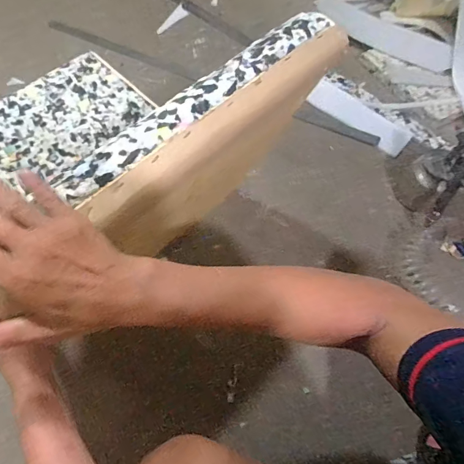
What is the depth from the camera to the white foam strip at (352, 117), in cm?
105.7
